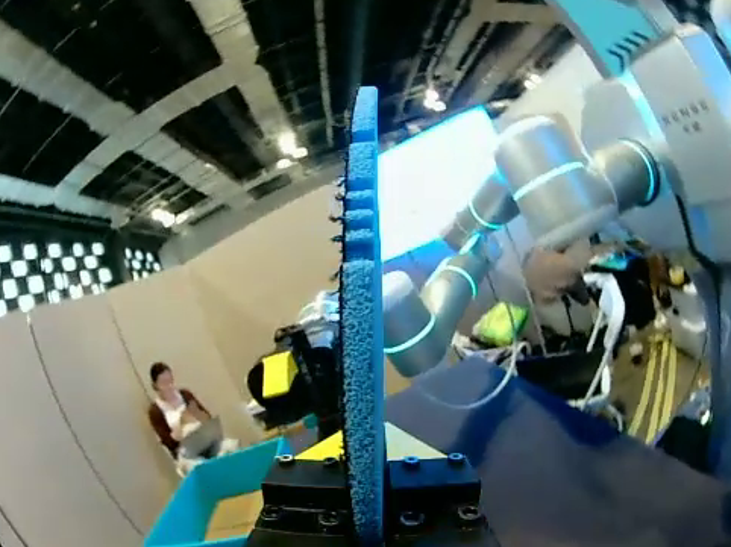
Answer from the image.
Estimate the distance from the camera to the point at (429, 135). A rough figure will do.
=> 1.8m.
Please report the distance between the lens and the point at (273, 314). A rough figure will do.
=> 2.5m.
what depth is the point at (146, 149) at
A rough figure will do.
=> 3.9m.
Of the point at (637, 228) and the insole at pixel (363, 281), which lies nearer to the camera?
=> The insole at pixel (363, 281).
Need to know if the point at (185, 255) is further from the camera than the point at (451, 50). Return a boolean.
=> True
Camera-to-point at (317, 156) range? A rough figure will do.
=> 6.5m.
What's the straight distance from the point at (185, 255) over to the insole at pixel (363, 281)? A rough figure will do.
=> 8.1m.
If you stretched a string from the point at (637, 228) straight to the point at (317, 156), how long would it be? A rough figure will do.
=> 6.7m.
